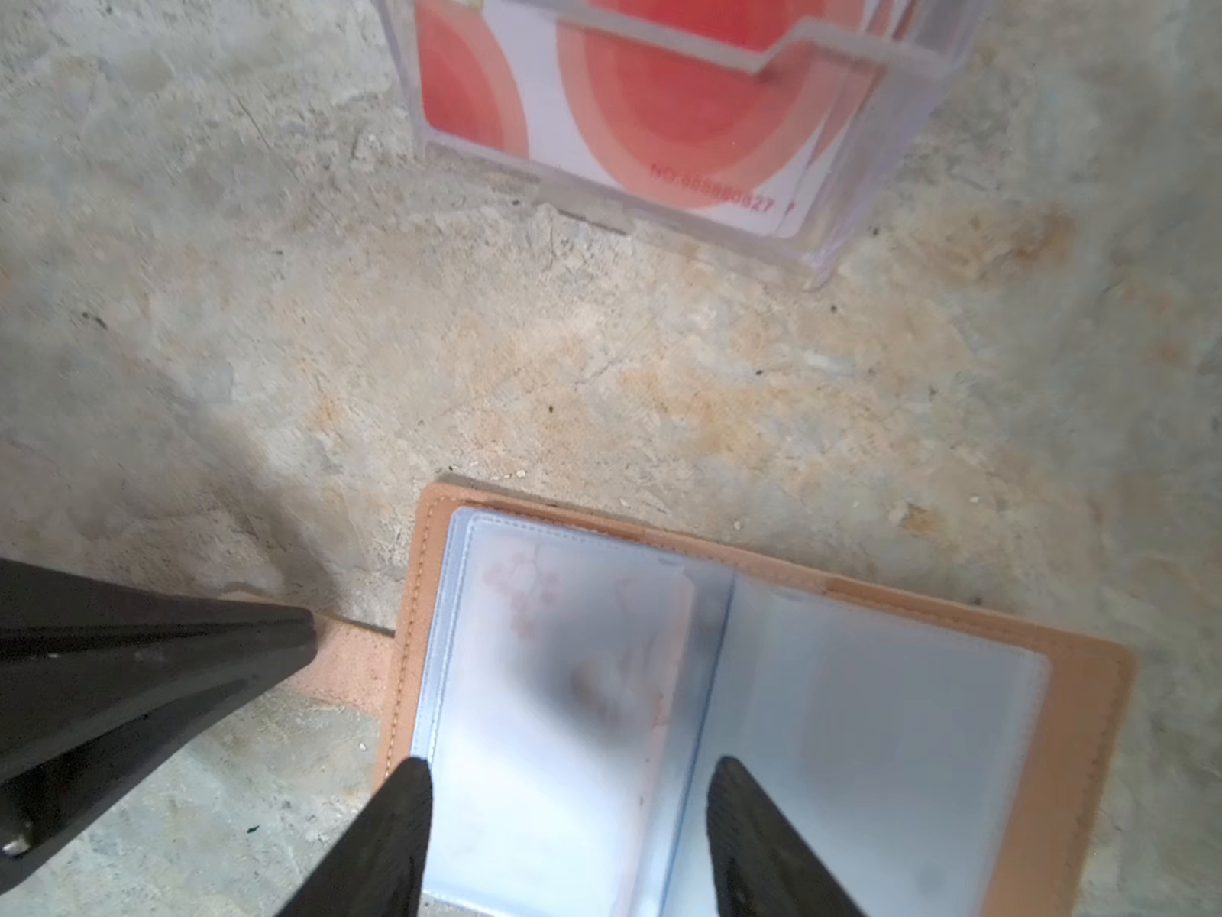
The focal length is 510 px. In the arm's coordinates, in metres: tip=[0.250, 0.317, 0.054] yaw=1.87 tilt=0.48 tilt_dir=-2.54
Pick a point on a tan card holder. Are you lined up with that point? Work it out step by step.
Tan card holder: at (1091, 714)
Where the gripper would land: (587, 703)
Error right in the picture ≈ 0.110 m
Error up in the picture ≈ 0.006 m (measured parallel to the ground, though from here the point appears below the landing spot)
Picture right, in the arm's axes = (cos(yaw), sin(yaw)) = (cos(1.87), sin(1.87)) = (-0.295, 0.956)
Picture up, in the arm's axes = (-sin(yaw), cos(yaw)) = (-0.956, -0.295)
Move = error right × picture right + error up × picture up = 0.110 × (-0.295, 0.956) + 0.006 × (-0.956, -0.295) = (-0.038, 0.103) m
New position = tip + move = (0.250, 0.317) + (-0.038, 0.103) = (0.212, 0.420) m
Length of the move = √((-0.038)² + 0.103²) = 0.110 m
Lined up (within 0.02 m)? 0.110 ≥ 0.02, so no
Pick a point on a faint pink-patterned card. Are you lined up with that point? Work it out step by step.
Faint pink-patterned card: at (566, 635)
Where the gripper would land: (587, 703)
Error right in the picture ≈ -0.005 m
Error up in the picture ≈ 0.016 m
Picture right, in the arm's axes = (cos(yaw), sin(yaw)) = (cos(1.87), sin(1.87)) = (-0.295, 0.956)
Picture up, in the arm's axes = (-sin(yaw), cos(yaw)) = (-0.956, -0.295)
Move = error right × picture right + error up × picture up = -0.005 × (-0.295, 0.956) + 0.016 × (-0.956, -0.295) = (-0.014, -0.009) m
New position = tip + move = (0.250, 0.317) + (-0.014, -0.009) = (0.236, 0.308) m
Length of the move = √((-0.014)² + (-0.009)²) = 0.017 m
Lined up (within 0.02 m)? 0.017 < 0.02, so yes
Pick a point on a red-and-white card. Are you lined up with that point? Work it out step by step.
Red-and-white card: at (647, 95)
Where the gripper would land: (587, 703)
Error right in the picture ≈ 0.014 m
Error up in the picture ≈ 0.122 m
Picture right, in the arm's axes = (cos(yaw), sin(yaw)) = (cos(1.87), sin(1.87)) = (-0.295, 0.956)
Picture up, in the arm's axes = (-sin(yaw), cos(yaw)) = (-0.956, -0.295)
Move = error right × picture right + error up × picture up = 0.014 × (-0.295, 0.956) + 0.122 × (-0.956, -0.295) = (-0.121, -0.023) m
New position = tip + move = (0.250, 0.317) + (-0.121, -0.023) = (0.129, 0.294) m
Length of the move = √((-0.121)² + (-0.023)²) = 0.123 m
Lined up (within 0.02 m)? 0.123 ≥ 0.02, so no
